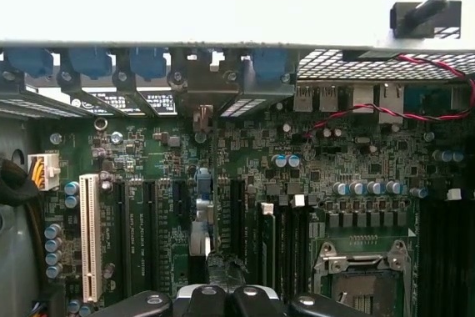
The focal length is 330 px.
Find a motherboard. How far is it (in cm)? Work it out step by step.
Pixel: (309, 208)
Opposite edges: (45, 201), (419, 210)
Size in pixels = √((419 - 45)² + (210 - 201)²) = 374 px
True size ≈ 27.4 cm
Depth = focal length × true size / size in pixels = 330 × 27.4 / 374 = 24.2 cm
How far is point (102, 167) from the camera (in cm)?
22.8
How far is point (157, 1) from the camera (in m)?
0.08
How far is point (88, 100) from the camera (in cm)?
14.6
